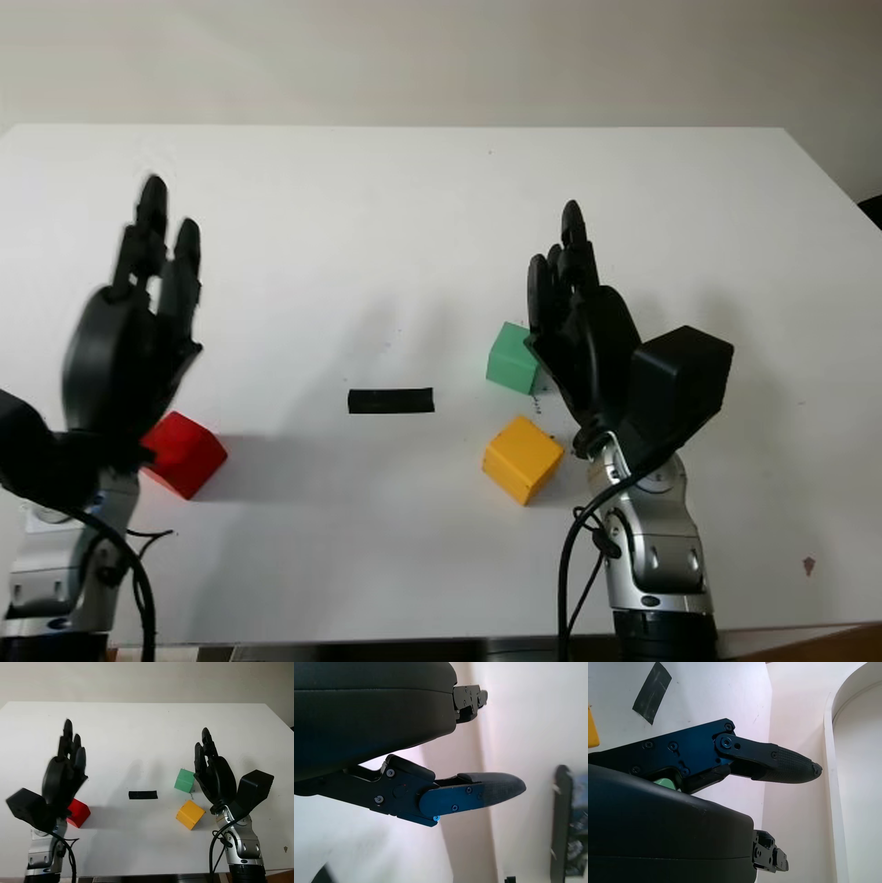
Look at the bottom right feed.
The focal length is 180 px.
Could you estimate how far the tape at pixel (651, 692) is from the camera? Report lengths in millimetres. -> 224 mm
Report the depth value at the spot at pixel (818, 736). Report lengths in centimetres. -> 75.8 cm
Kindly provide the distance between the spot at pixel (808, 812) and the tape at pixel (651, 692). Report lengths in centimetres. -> 57.5 cm
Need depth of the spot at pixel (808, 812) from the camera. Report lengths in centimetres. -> 61.6 cm
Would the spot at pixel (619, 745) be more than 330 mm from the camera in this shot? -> no
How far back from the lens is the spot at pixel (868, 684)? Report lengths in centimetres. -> 72.4 cm
